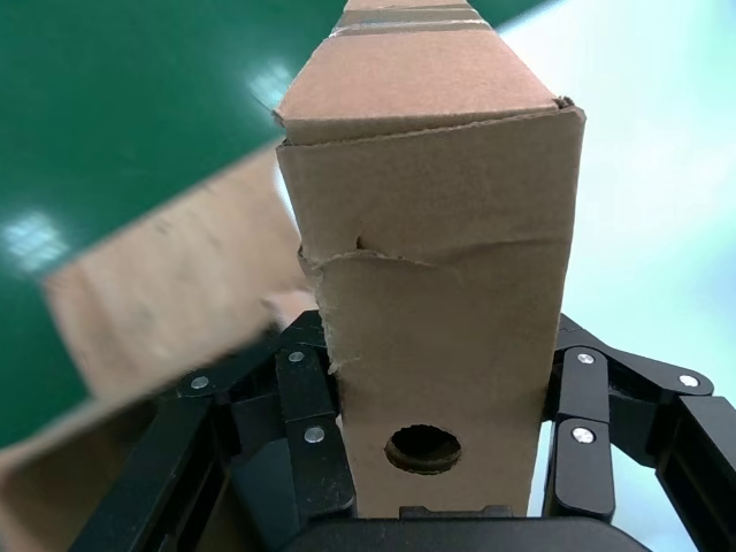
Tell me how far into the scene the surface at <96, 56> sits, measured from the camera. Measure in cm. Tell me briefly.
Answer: The distance from the camera to the surface at <96, 56> is 111.0 centimeters.
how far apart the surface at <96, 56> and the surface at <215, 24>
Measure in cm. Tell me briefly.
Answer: The distance separating the surface at <96, 56> and the surface at <215, 24> is roughly 27.2 centimeters.
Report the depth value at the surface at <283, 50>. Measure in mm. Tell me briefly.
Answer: In this image, the depth of the surface at <283, 50> is roughly 1077 millimeters.
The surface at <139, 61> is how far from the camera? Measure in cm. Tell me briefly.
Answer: From where the picture was taken, the surface at <139, 61> is about 110.2 centimeters away.
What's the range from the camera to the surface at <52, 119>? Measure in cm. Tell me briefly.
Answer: Seen from the camera, the surface at <52, 119> lies at a depth of 110.8 centimeters.
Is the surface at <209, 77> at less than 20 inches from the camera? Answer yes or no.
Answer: no
